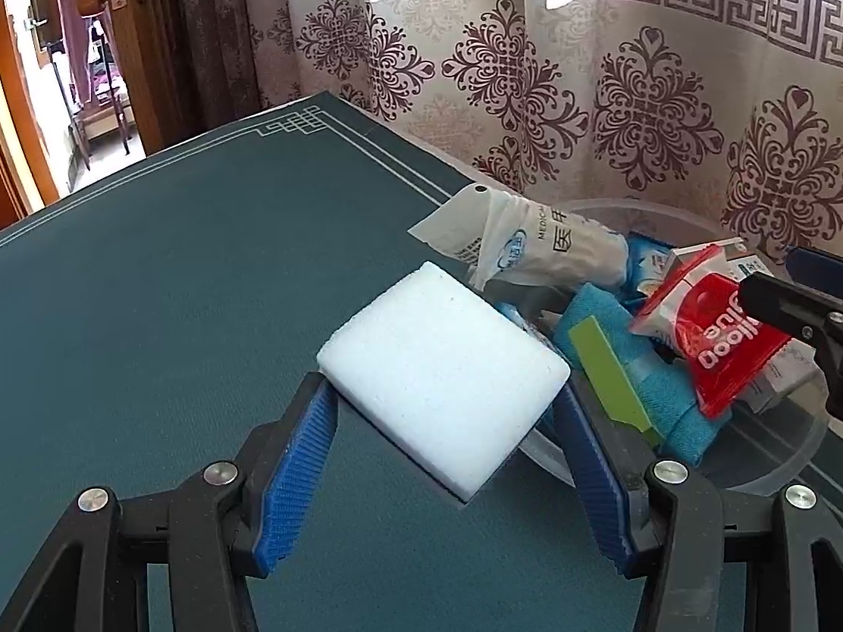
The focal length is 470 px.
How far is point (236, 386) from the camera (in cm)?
24.0
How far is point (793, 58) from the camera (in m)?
0.202
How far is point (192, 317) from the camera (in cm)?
27.8
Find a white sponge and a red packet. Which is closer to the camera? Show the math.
White sponge: at (446, 377), depth ≈ 11.0 cm
Red packet: at (694, 313), depth ≈ 19.4 cm
Comparison: 11.0 < 19.4
Closer to the camera: white sponge
